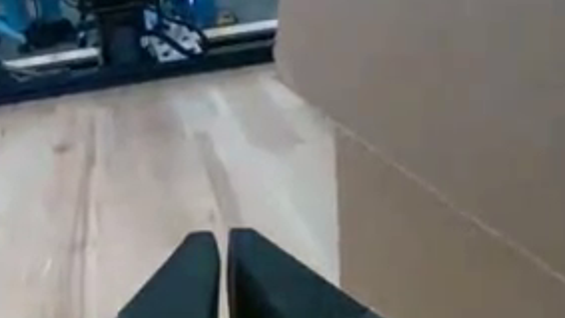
> Depth estimate for the surface at (340,295), please. I need it in cm.
The depth is 8.3 centimeters.
> How far off is the surface at (128,183) from whoever took this picture (cm)?
Close to 50.7 centimeters.
> By what amount is the surface at (190,203) deeper than the surface at (118,303) (cm)?
Around 10.8 centimeters deeper.
> Compute the depth of the surface at (4,295) in camera coordinates. I need it in cm.
The surface at (4,295) sits about 37.8 centimeters away.
> Can you tell how far the surface at (218,209) is from the camera (cm)?
Looks like 46.5 centimeters.
> What is the distance between the camera and the surface at (308,295) (cm)?
It's roughly 8.3 centimeters from the lens.
> How far do you reckon the surface at (340,295) is from the surface at (308,295) (cm)?
I get 0.4 centimeters.
> Distance of the surface at (218,209) relative to the surface at (118,303) (cm)?
Estimated: 11.8 centimeters.
